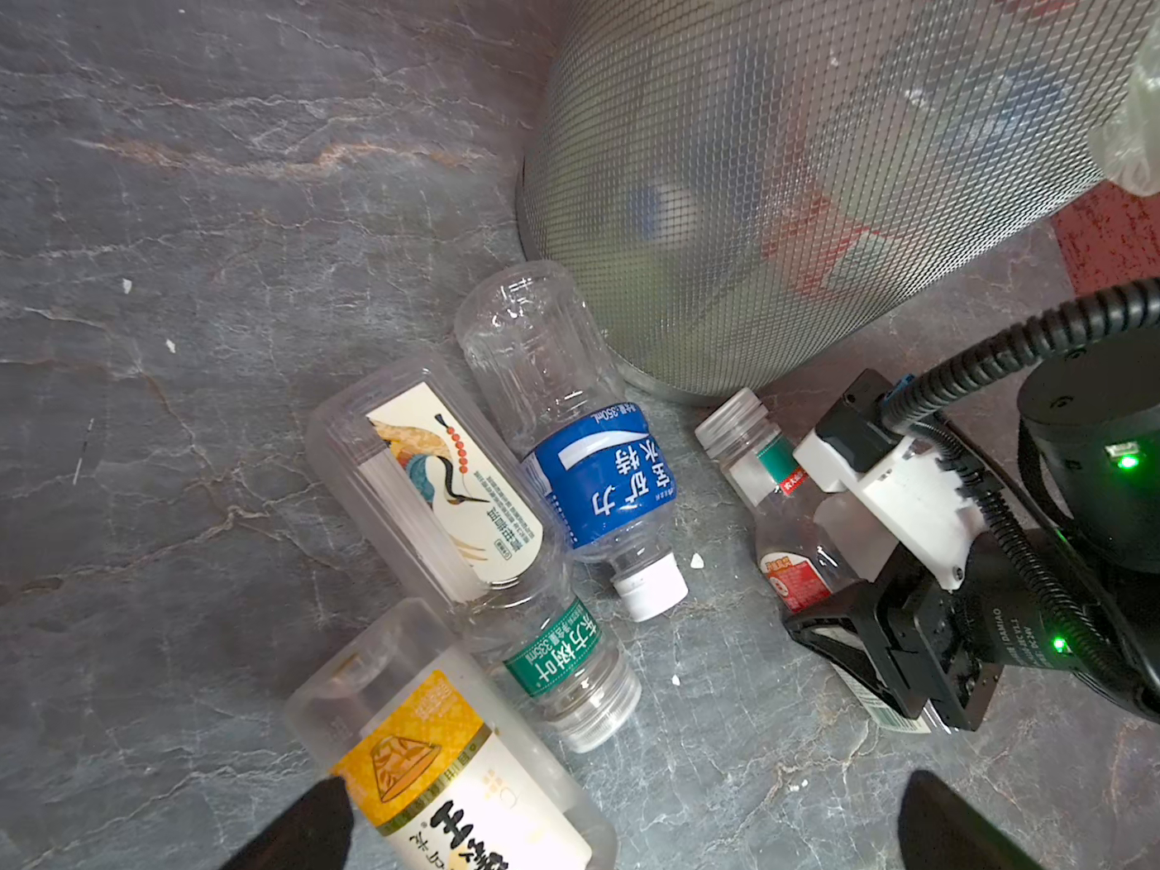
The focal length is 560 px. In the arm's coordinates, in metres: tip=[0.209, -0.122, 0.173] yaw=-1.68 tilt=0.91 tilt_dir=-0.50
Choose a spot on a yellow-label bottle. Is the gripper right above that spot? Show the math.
Yellow-label bottle: pixel (464, 821)
Where the gripper would land: (474, 763)
Offset right in the image ≈ -0.001 m
Offset up in the image ≈ -0.016 m
Image right, in the arm's axes = (cos(yaw), sin(yaw)) = (cos(-1.68), sin(-1.68)) = (-0.109, -0.994)
Image up, in the arm's axes = (-sin(yaw), cos(yaw)) = (0.994, -0.109)
Move = offset right × image right + offset up × image up = -0.001 × (-0.109, -0.994) + (-0.016) × (0.994, -0.109) = (-0.016, 0.003) m
Target = tip + move = (0.209, -0.122) + (-0.016, 0.003) = (0.193, -0.119) m
Distance to move = √((-0.016)² + 0.003²) = 0.016 m
Lined up (within 0.02 m)? 0.016 < 0.02, so yes
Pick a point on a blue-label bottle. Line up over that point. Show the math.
Blue-label bottle: pixel (603, 486)
Where the gripper would land: (474, 763)
Offset right in the image ≈ 0.046 m
Offset up in the image ≈ 0.100 m
Image right, in the arm's axes = (cos(yaw), sin(yaw)) = (cos(-1.68), sin(-1.68)) = (-0.109, -0.994)
Image up, in the arm's axes = (-sin(yaw), cos(yaw)) = (0.994, -0.109)
Move = offset right × image right + offset up × image up = 0.046 × (-0.109, -0.994) + 0.100 × (0.994, -0.109) = (0.094, -0.057) m
Target = tip + move = (0.209, -0.122) + (0.094, -0.057) = (0.303, -0.179) m
Distance to move = √(0.094² + (-0.057)²) = 0.110 m
Lined up before moving (within 0.02 m)? 0.110 ≥ 0.02, so no
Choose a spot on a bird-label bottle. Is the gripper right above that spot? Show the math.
Bird-label bottle: pixel (439, 486)
Where the gripper would land: (474, 763)
Offset right in the image ≈ -0.021 m
Offset up in the image ≈ 0.088 m
Image right, in the arm's axes = (cos(yaw), sin(yaw)) = (cos(-1.68), sin(-1.68)) = (-0.109, -0.994)
Image up, in the arm's axes = (-sin(yaw), cos(yaw)) = (0.994, -0.109)
Move = offset right × image right + offset up × image up = -0.021 × (-0.109, -0.994) + 0.088 × (0.994, -0.109) = (0.090, 0.011) m
Target = tip + move = (0.209, -0.122) + (0.090, 0.011) = (0.299, -0.111) m
Distance to move = √(0.090² + 0.011²) = 0.091 m
Lined up (within 0.02 m)? 0.091 ≥ 0.02, so no
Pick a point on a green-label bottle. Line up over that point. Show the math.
Green-label bottle: pixel (567, 675)
Where the gripper would land: (474, 763)
Offset right in the image ≈ 0.037 m
Offset up in the image ≈ 0.028 m
Image right, in the arm's axes = (cos(yaw), sin(yaw)) = (cos(-1.68), sin(-1.68)) = (-0.109, -0.994)
Image up, in the arm's axes = (-sin(yaw), cos(yaw)) = (0.994, -0.109)
Move = offset right × image right + offset up × image up = 0.037 × (-0.109, -0.994) + 0.028 × (0.994, -0.109) = (0.024, -0.040) m
Target = tip + move = (0.209, -0.122) + (0.024, -0.040) = (0.233, -0.162) m
Distance to move = √(0.024² + (-0.040)²) = 0.047 m
Lined up before moving (within 0.02 m)? 0.047 ≥ 0.02, so no
